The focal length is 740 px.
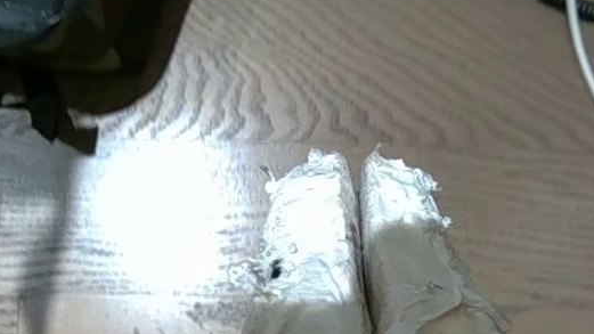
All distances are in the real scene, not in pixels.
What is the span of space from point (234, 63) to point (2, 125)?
20.3cm

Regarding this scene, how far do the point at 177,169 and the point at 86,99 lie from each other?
0.323ft

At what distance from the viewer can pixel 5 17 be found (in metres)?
0.490

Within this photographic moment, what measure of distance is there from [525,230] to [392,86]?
0.166m

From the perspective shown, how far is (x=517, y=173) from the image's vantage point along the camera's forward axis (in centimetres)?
63.0

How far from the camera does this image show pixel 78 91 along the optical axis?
2.077ft

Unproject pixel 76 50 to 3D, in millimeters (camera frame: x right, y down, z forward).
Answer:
(-156, -82, 530)

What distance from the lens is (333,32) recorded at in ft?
2.120

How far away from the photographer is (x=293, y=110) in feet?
2.084

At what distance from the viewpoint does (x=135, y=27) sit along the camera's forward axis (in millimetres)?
585

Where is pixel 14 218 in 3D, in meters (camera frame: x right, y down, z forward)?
(-0.238, 0.044, 0.616)

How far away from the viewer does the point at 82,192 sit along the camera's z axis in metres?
0.621

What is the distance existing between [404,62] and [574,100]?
149 mm

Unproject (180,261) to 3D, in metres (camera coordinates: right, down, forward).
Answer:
(-0.097, 0.080, 0.614)

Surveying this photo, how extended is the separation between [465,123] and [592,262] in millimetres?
159

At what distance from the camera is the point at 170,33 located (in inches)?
25.31

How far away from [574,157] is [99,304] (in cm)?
42.0

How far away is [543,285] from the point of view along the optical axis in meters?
0.617
